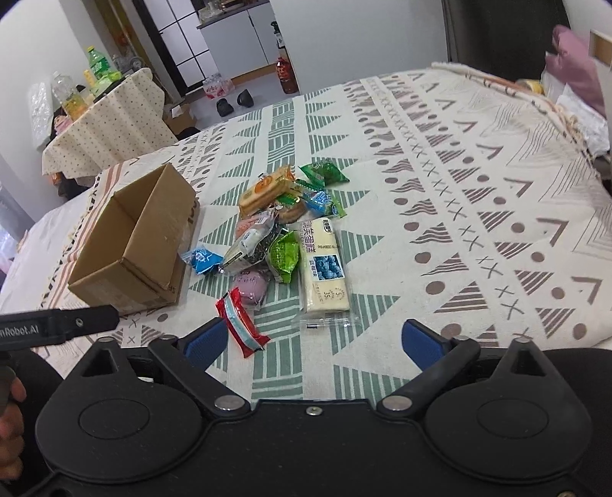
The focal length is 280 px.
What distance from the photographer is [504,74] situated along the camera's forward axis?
487 mm

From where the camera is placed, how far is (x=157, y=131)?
2.993ft

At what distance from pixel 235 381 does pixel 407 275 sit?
20.0 centimetres

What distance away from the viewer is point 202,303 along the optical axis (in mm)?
325

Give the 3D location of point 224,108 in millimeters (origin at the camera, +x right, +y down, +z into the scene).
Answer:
(-677, -1079, 1886)

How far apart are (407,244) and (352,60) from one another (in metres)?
1.506

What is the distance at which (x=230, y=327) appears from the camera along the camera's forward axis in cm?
26.8

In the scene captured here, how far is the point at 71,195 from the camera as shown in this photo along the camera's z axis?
1.122 meters

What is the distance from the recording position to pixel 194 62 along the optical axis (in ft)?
8.307

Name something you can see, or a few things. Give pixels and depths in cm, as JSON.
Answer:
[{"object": "purple round pack", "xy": [251, 287], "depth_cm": 29.4}]

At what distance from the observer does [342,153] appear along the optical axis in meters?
0.435

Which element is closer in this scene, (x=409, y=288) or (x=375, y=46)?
(x=409, y=288)

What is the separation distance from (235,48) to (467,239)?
2791 millimetres

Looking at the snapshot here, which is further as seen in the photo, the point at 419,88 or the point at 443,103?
the point at 419,88

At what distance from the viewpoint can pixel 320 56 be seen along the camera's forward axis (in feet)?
4.377

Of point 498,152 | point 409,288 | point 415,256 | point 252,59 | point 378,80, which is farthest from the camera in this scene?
point 252,59

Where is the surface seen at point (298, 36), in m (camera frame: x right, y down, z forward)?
(-0.088, -1.171, 1.237)

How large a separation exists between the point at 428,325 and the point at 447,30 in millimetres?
1695
